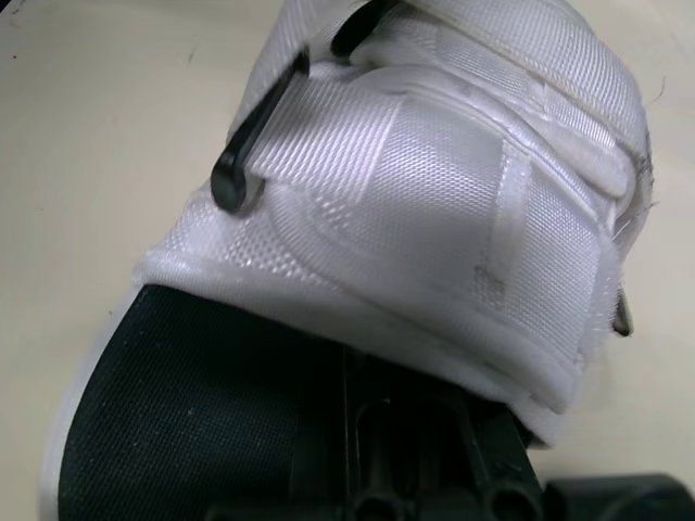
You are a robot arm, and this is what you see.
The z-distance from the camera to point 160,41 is 13 centimetres.
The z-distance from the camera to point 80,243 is 10 centimetres.
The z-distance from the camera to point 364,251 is 6 centimetres.
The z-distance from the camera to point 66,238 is 10 centimetres.
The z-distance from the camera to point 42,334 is 9 centimetres.
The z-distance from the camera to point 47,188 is 10 centimetres.
